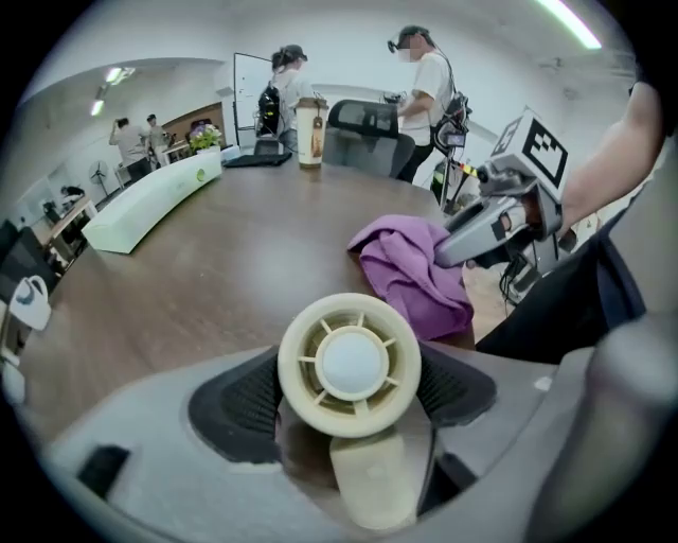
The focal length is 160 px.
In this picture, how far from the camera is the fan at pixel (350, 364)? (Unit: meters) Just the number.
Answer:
0.062
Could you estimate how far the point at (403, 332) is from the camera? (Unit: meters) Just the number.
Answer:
0.073
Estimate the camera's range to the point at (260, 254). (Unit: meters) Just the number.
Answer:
0.176
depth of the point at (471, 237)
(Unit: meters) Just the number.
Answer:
0.127
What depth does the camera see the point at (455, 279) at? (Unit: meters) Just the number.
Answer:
0.141
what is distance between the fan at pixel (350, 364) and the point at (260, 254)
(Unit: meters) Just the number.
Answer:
0.164
